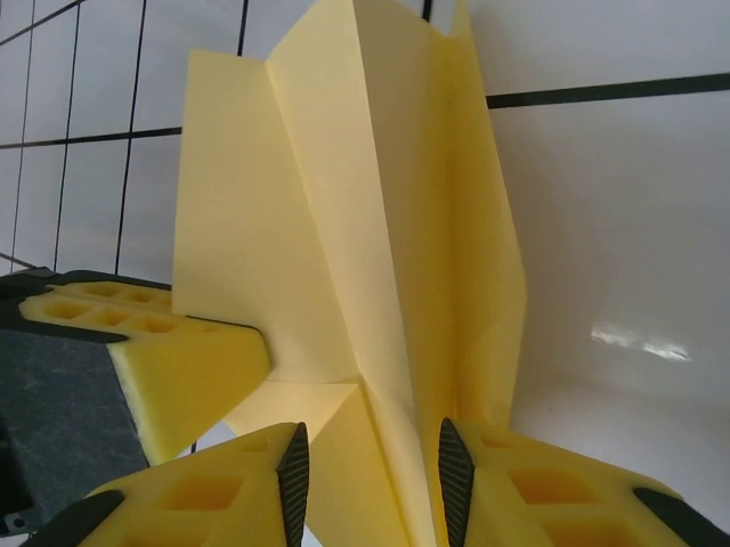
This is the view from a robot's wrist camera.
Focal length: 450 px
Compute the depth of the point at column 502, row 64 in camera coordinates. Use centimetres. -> Close to 13.0 cm.
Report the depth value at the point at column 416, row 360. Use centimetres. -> 11.6 cm, roughly.
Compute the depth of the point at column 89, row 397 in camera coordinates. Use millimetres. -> Approximately 106 mm.
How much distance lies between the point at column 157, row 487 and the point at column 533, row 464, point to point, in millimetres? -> Somewhere around 57 mm.
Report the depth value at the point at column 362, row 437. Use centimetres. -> About 12.6 cm from the camera.
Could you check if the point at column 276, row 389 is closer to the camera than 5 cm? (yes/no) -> no
